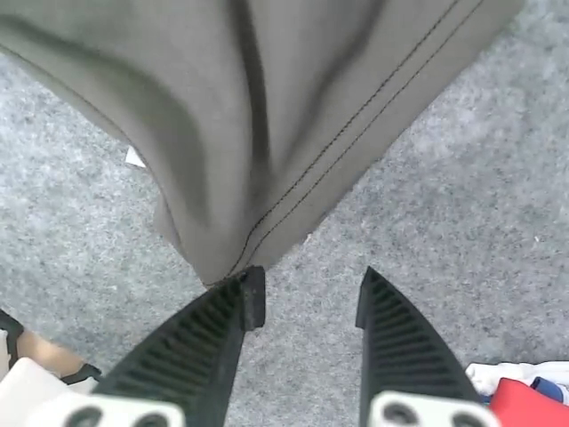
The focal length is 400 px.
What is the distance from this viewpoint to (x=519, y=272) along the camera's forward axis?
205 millimetres

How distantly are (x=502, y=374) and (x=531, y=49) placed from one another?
0.167 meters

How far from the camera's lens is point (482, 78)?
167 mm

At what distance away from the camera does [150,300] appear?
194mm

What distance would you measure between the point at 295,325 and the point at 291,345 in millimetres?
13

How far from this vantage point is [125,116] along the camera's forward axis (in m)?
0.163

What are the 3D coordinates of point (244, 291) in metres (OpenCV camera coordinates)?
(-0.014, 0.023, 0.120)

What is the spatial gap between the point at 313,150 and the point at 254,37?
0.051 metres

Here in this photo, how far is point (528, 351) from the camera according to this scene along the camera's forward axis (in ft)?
0.741

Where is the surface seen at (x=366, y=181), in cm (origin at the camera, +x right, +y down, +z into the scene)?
(3.3, -1.5, 18.2)

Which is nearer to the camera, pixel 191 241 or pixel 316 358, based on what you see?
pixel 191 241

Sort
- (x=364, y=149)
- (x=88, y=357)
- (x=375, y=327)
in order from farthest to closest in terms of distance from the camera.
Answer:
(x=88, y=357), (x=364, y=149), (x=375, y=327)

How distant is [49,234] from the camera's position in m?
0.180

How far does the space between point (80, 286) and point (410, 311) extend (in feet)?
0.503

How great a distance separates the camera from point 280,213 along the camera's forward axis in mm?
185

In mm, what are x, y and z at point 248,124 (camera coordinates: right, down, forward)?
(-19, -37, 166)

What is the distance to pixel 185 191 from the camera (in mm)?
169

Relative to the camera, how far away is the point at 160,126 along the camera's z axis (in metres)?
0.163

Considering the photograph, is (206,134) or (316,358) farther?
(316,358)

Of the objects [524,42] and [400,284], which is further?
[400,284]

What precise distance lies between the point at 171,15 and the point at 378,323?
5.23 inches

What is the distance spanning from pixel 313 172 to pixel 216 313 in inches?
3.51

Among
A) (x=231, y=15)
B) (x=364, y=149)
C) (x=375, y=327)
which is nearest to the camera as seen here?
(x=375, y=327)
